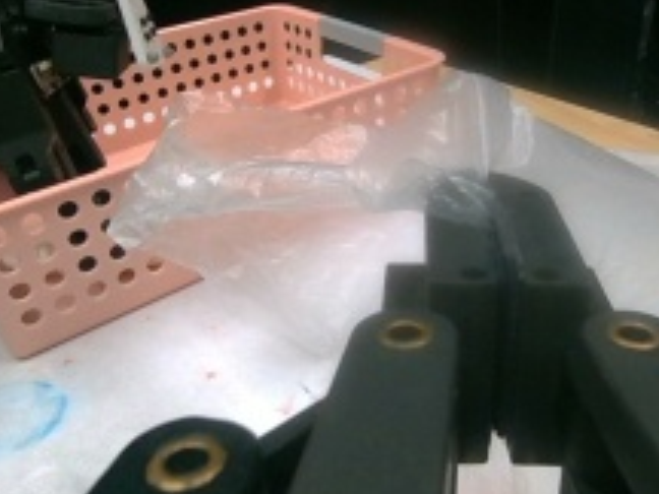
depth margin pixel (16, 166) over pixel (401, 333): 24.0 cm.
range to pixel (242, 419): 28.7 cm.
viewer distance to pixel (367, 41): 45.7 cm.
